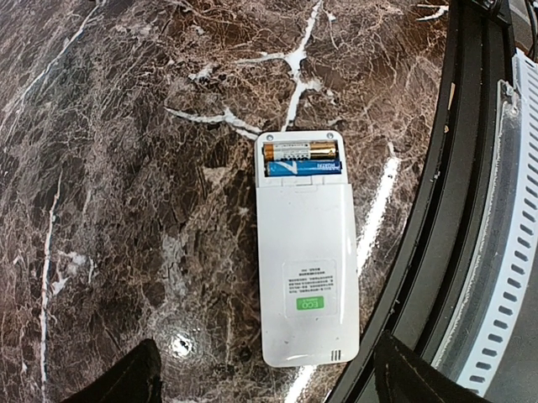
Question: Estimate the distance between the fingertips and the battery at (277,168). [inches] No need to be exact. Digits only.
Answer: 4

